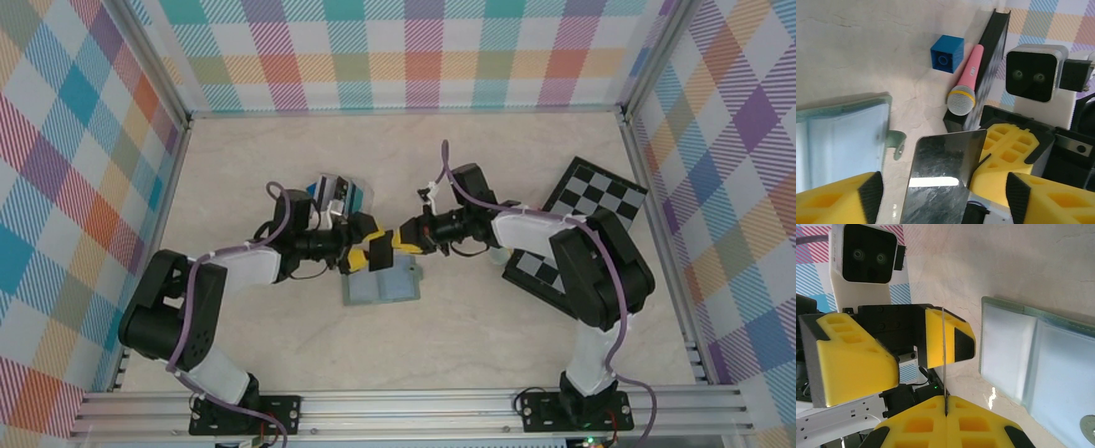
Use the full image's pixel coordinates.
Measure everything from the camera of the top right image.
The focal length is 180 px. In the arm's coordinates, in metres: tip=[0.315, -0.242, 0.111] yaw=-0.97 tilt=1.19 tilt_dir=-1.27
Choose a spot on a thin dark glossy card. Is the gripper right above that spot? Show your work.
Thin dark glossy card: at (943, 177)
Where the gripper would land: (820, 133)
Offset right in the image: about 0.003 m
Offset up in the image: about -0.002 m
Image right, in the arm's axes = (cos(yaw), sin(yaw)) = (cos(-0.97), sin(-0.97)) = (0.565, -0.825)
Image up, in the arm's axes = (-sin(yaw), cos(yaw)) = (0.825, 0.565)
Move = offset right * image right + offset up * image up = 0.003 * (0.565, -0.825) + (-0.002) * (0.825, 0.565) = (0.000, -0.004) m
Target = tip + move = (0.315, -0.242) + (0.000, -0.004) = (0.315, -0.246) m
Length of the move = sqrt(0.000^2 + (-0.004)^2) = 0.004 m
Lined up (within 0.02 m)? 0.004 < 0.02, so yes
